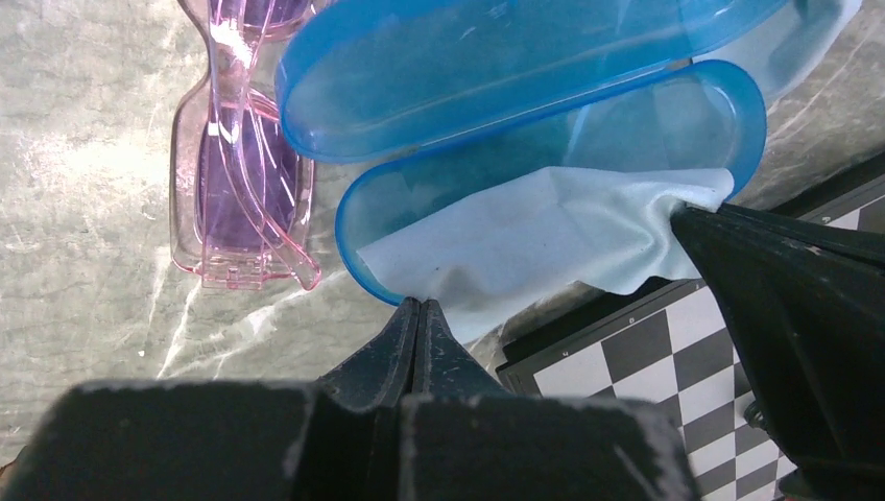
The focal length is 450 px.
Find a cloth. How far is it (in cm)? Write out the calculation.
Position in the image: (567, 224)
Opposite edges: (388, 288), (729, 192)
Size in pixels = sqrt((729 - 388)^2 + (288 - 192)^2) = 354 px
True size: about 11.5 cm
Distance = focal length * true size / size in pixels = 450 * 11.5 / 354 = 14.6 cm
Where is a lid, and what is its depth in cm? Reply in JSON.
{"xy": [410, 75], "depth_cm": 15.3}
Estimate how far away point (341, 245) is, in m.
0.170
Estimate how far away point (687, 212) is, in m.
0.150
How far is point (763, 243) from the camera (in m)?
0.125
